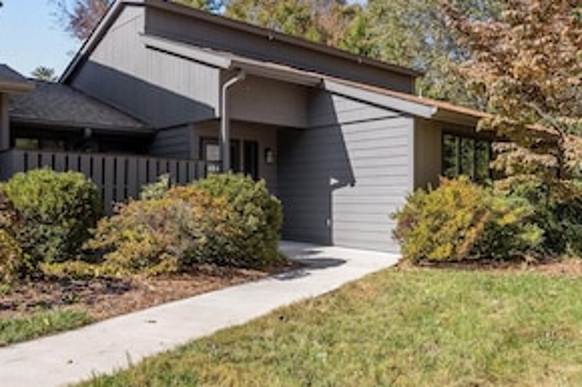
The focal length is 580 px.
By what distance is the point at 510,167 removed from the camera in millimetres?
9539

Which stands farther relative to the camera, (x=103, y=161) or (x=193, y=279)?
(x=103, y=161)

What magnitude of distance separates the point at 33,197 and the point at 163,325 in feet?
12.0

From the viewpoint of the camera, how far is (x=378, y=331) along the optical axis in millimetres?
5267

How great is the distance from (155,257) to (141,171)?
3.12 metres

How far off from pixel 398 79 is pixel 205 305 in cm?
1447

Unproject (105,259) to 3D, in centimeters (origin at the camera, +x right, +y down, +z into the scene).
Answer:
(-251, 91, 804)

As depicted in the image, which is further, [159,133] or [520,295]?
[159,133]

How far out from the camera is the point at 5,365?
441cm

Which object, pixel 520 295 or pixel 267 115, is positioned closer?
pixel 520 295

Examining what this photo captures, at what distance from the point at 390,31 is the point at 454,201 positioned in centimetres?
1539

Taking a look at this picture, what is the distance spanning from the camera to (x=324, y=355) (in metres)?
4.56

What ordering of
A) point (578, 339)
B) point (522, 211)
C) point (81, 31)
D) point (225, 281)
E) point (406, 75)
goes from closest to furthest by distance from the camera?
point (578, 339) < point (225, 281) < point (522, 211) < point (406, 75) < point (81, 31)

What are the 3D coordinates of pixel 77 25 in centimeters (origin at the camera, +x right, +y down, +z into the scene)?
(-1042, -826, 2928)

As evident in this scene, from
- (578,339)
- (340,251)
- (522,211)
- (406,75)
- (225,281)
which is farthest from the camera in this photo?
(406,75)

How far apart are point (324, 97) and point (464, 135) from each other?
332 cm

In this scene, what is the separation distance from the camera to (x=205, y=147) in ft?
40.8

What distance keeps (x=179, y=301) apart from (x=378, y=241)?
19.1 feet

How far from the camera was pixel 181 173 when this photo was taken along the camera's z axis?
1106cm

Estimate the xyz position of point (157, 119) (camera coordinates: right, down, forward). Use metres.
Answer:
(-2.91, -1.63, 12.98)

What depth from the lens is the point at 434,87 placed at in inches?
883

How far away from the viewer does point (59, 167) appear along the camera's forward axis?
9.97 metres

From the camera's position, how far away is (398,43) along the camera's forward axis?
901 inches
